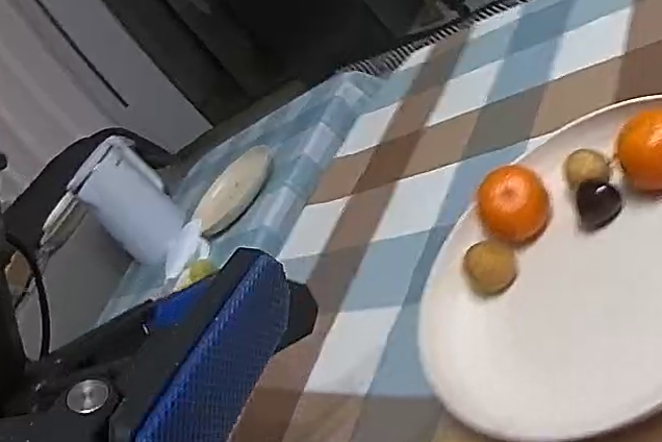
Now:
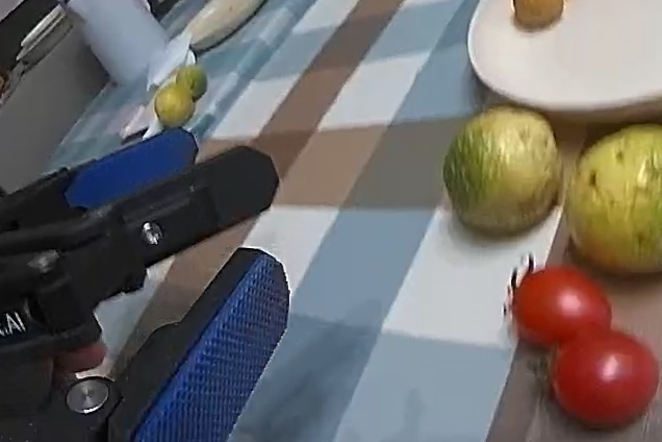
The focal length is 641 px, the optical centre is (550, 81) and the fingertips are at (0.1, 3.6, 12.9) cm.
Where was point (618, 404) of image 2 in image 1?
out of view
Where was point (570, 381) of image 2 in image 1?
out of view
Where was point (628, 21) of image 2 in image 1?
[580, 287]
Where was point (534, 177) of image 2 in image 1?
out of view
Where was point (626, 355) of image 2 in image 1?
out of view
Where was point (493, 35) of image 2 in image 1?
[447, 309]
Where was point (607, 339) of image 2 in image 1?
out of view
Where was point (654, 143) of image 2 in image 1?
out of view
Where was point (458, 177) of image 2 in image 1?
out of view
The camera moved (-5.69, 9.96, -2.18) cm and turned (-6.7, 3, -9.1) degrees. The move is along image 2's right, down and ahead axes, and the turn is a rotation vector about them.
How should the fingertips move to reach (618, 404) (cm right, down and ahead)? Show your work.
Same point in image 1: out of view, so can't triangulate
Depth ≈ 16.8 cm
Right of the camera ≈ 2.0 cm
Down from the camera ≈ 9.4 cm
Offset = (right, down, depth) - fingertips = (2.0, 9.4, 16.8) - (0.1, 3.6, 12.9) = (1.9, 5.8, 3.9) cm
Is that point where the fingertips would close? no
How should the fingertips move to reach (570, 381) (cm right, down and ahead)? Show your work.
Same point in image 1: out of view, so can't triangulate
Depth ≈ 17.4 cm
Right of the camera ≈ 0.6 cm
Down from the camera ≈ 8.8 cm
Offset = (right, down, depth) - fingertips = (0.6, 8.8, 17.4) - (0.1, 3.6, 12.9) = (0.5, 5.2, 4.5) cm
Is that point where the fingertips would close? no
